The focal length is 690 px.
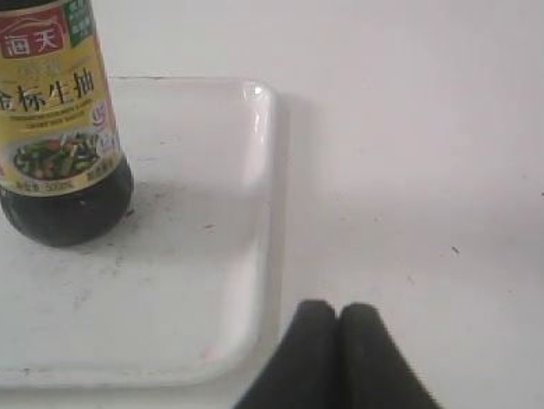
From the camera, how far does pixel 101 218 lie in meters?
0.374

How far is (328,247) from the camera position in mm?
373

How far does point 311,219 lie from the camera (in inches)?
15.46

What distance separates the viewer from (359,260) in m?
0.365

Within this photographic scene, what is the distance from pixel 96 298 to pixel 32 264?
1.78 inches

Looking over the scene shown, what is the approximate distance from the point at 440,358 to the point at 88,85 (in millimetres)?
207

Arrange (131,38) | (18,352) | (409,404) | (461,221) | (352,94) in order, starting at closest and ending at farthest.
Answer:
(409,404) < (18,352) < (461,221) < (352,94) < (131,38)

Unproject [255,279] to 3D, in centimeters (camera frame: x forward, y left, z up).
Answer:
(35.3, 0.8, -3.8)

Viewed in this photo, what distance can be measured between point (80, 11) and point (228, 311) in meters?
0.154

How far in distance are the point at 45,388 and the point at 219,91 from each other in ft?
0.837

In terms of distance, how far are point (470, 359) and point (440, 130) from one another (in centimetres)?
19.3

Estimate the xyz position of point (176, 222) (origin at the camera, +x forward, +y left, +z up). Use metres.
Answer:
(0.393, 0.053, -0.010)

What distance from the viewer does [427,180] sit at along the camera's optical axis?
1.364 ft

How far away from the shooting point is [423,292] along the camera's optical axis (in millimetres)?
344

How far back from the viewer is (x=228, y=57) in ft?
1.820

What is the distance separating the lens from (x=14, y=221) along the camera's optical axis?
1.227 feet

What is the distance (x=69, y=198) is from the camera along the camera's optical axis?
0.357 metres

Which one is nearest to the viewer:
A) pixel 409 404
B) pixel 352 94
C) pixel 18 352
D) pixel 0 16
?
pixel 409 404

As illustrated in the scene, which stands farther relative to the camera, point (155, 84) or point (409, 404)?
point (155, 84)

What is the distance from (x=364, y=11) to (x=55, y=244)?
1.227ft

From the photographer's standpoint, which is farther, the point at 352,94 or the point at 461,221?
the point at 352,94

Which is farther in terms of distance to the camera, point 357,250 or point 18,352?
point 357,250

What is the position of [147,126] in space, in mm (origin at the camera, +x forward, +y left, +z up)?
(473, 84, 53)
